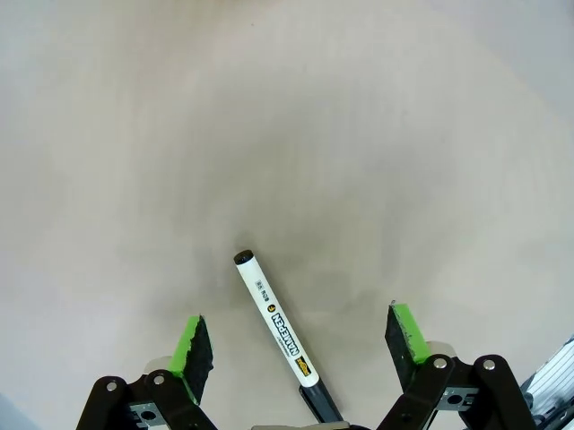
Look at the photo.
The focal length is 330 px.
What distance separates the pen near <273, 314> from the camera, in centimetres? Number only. 15.7
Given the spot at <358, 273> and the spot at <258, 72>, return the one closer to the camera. spot at <258, 72>
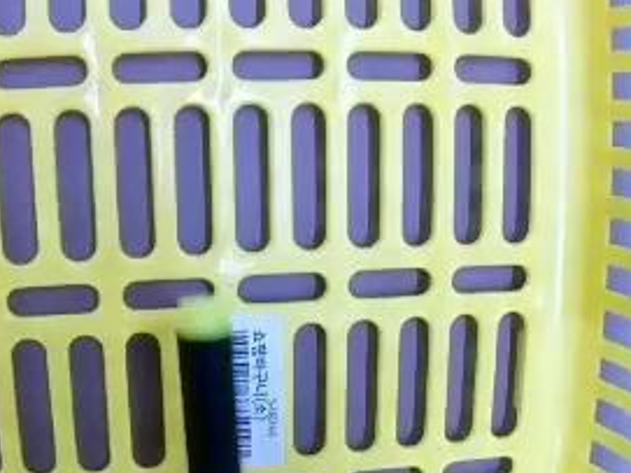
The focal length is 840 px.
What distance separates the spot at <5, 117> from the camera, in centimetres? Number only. 18.4
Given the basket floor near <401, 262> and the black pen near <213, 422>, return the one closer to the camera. black pen
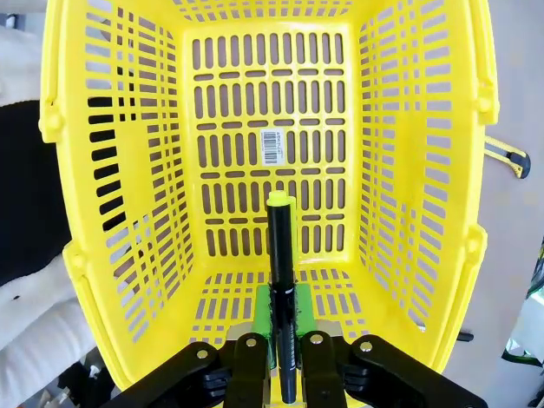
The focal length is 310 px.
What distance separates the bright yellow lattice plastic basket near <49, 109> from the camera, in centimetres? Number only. 13.8
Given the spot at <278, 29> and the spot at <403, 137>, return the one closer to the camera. spot at <403, 137>
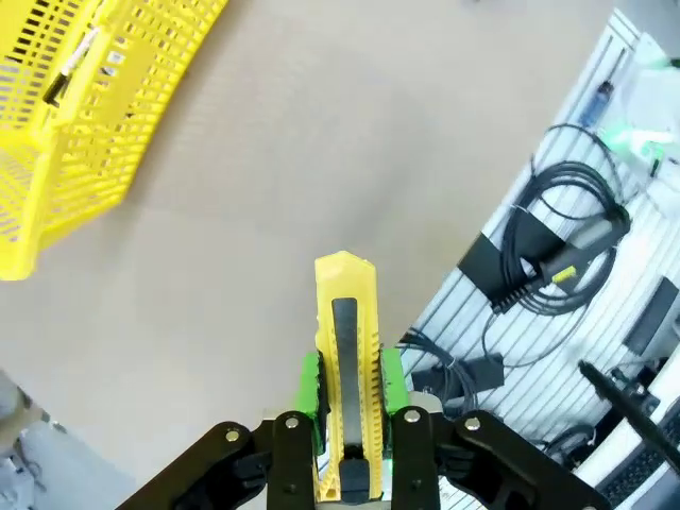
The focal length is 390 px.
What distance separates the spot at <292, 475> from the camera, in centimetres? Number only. 8.3
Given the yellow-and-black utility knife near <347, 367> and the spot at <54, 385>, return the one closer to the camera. yellow-and-black utility knife near <347, 367>
